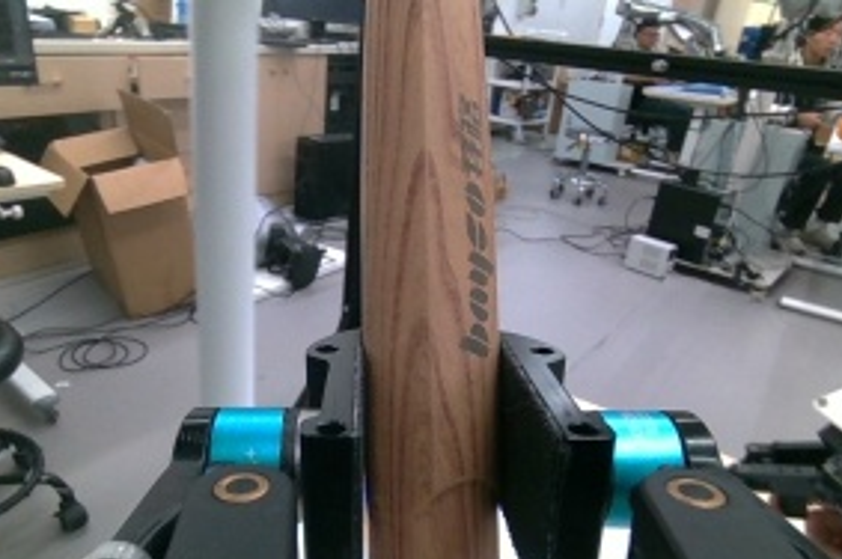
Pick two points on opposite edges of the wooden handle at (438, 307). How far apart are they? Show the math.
Actual span ≈ 2.0 cm
Endpoints: (364, 307), (495, 307)
Span in the image = 495 - 364 = 131 px
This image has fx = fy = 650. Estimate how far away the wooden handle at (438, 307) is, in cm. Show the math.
Depth = focal length * actual span / span in the image = 650 * 2.0 / 131 = 9.9 cm
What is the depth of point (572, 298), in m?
2.737
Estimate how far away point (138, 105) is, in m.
2.411
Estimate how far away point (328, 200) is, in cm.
341.3
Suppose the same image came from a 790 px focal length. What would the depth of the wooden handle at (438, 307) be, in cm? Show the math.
Depth = focal length * actual span / span in the image = 790 * 2.0 / 131 = 12.1 cm
